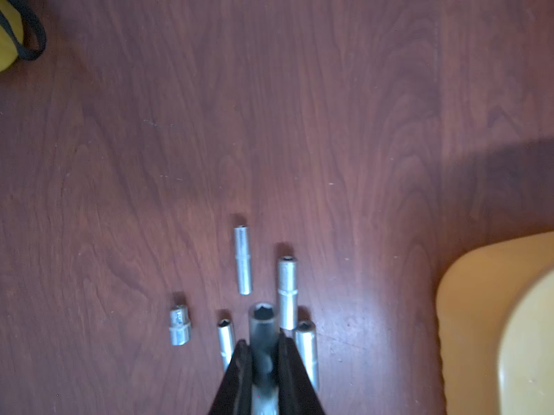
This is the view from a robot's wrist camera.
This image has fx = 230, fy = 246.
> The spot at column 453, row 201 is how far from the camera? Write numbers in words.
One hundred eighty-three millimetres.
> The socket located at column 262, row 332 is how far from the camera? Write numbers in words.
Eighty-one millimetres.
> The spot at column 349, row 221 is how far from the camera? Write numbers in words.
One hundred eighty-one millimetres.
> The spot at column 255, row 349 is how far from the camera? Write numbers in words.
Eighty-two millimetres.
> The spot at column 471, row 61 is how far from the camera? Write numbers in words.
One hundred seventy-four millimetres.
